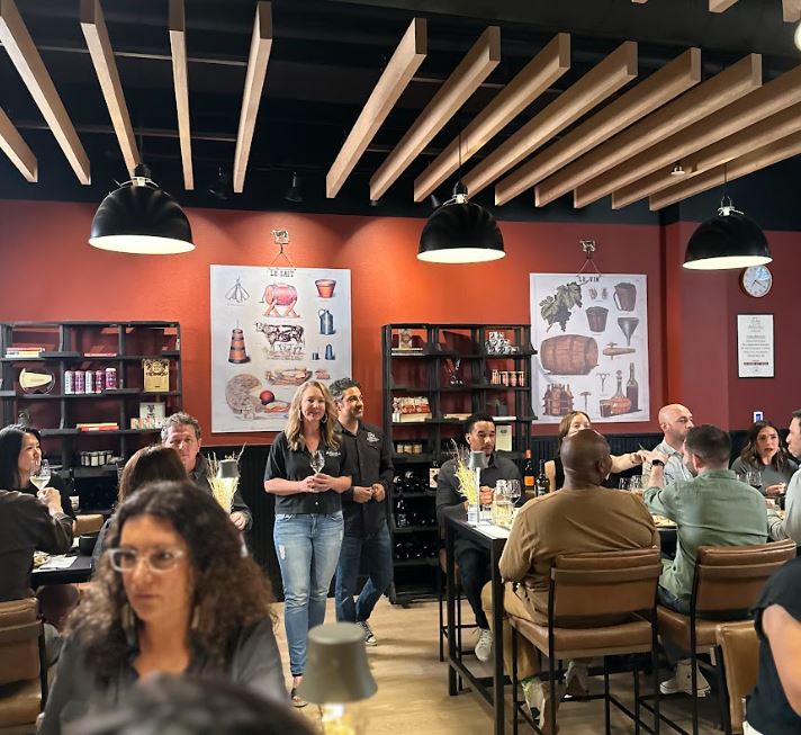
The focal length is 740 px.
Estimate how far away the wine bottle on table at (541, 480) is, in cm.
575.6
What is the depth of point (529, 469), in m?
6.71
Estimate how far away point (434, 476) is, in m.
6.44
